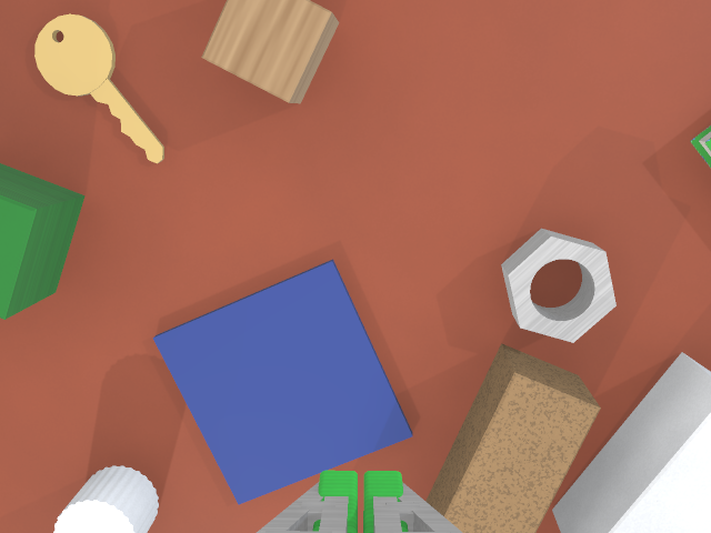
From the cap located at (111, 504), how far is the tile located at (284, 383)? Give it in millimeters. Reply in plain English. Measured in 3D, the distance from the cap located at (111, 504) to the tile located at (284, 383) is 72 millimeters.
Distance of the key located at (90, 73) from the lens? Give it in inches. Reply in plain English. The camera is separated from the key located at (90, 73) by 9.9 inches.
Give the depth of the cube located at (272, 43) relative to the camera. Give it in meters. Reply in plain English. Relative to the camera, the cube located at (272, 43) sits at a depth of 0.221 meters.
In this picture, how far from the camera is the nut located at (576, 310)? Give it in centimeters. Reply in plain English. The nut located at (576, 310) lies at roughly 25.1 centimeters from the camera.
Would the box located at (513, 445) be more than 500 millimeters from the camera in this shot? Nope
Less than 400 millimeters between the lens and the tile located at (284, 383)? Yep
